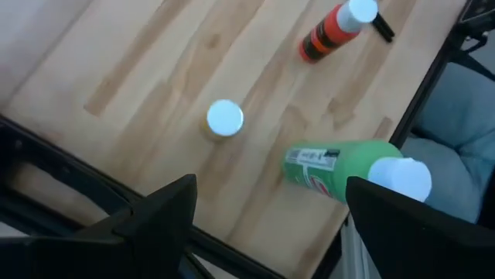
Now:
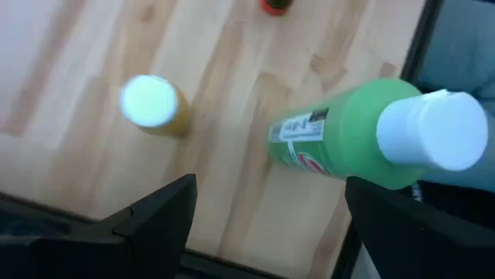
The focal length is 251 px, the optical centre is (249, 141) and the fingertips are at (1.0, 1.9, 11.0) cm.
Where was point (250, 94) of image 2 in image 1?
[278, 120]
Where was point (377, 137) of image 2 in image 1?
[368, 177]
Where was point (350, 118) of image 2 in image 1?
[353, 162]
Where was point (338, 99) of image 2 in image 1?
[347, 146]
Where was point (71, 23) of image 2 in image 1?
[155, 36]
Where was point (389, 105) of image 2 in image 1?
[379, 159]
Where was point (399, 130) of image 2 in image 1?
[381, 176]
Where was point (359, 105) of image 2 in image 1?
[360, 154]
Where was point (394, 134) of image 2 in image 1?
[378, 178]
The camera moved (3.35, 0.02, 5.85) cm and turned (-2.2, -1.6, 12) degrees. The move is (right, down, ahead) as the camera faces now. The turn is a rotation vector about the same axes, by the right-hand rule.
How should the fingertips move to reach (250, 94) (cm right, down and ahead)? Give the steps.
In image 1: (278, 120)
Lens distortion: small
Corrected for the turn = (278, 120) rotated by (2.2, 1.6, -12) degrees = (279, 104)
Disparity in x = 279 - 250 = 29 px
Pixels from centre = 279 - 249 = 30 px
Depth = (focal length * move right - pixels from centre * move ahead) / disparity = (251 * 3.35 - 30 * 5.85) / 29 = (840.85 - 175.5) / 29 = 665.35 / 29 = 22.9 cm
Right of the camera = (x - centre x) * depth / focal length = (250 - 249) * 22.9 / 251 = 0.1 cm
Down from the camera = (y - centre y) * depth / focal length = (94 - 141) * 22.9 / 251 = -4.3 cm
Offset = (right, down, depth) - fingertips = (0.1, -4.3, 22.9) - (1.0, 1.9, 11.0) = (-0.9, -6.2, 11.9) cm
Between the fingers? no
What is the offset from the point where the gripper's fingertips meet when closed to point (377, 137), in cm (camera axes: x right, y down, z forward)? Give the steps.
In image 1: (368, 177)
Lens distortion: small
Corrected for the turn = (368, 177) rotated by (2.2, 1.6, -12) degrees = (380, 141)
Disparity in y = 141 - 137 = 4 px, too small to triangulate
Depth by eye ≈ 10.4 cm
Right of the camera = (x - centre x) * depth / focal length = (377 - 249) * 10.4 / 251 = 5.3 cm
Down from the camera = (y - centre y) * depth / focal length = (137 - 141) * 10.4 / 251 = -0.2 cm
Offset = (right, down, depth) - fingertips = (5.3, -0.2, 10.4) - (1.0, 1.9, 11.0) = (4.3, -2.1, -0.6) cm
Between the fingers? no
